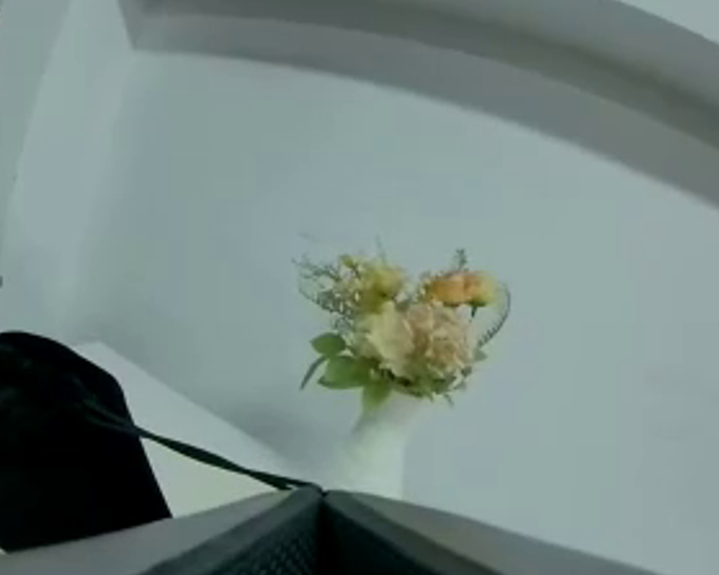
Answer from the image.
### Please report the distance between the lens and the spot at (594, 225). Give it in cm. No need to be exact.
I'd estimate 55 cm.

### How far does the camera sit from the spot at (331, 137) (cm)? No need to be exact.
I'd say 64 cm.

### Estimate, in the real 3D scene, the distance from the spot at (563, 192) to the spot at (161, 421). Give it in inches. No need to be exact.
About 26 in.

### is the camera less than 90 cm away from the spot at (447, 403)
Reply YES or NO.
YES

